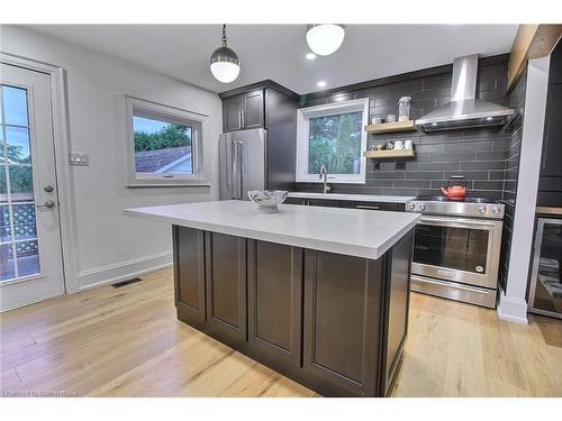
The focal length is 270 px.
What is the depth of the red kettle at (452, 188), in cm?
280.2
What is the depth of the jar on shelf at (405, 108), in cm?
308.0
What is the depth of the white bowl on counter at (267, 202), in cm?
177.8
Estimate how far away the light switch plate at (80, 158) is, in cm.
256.2
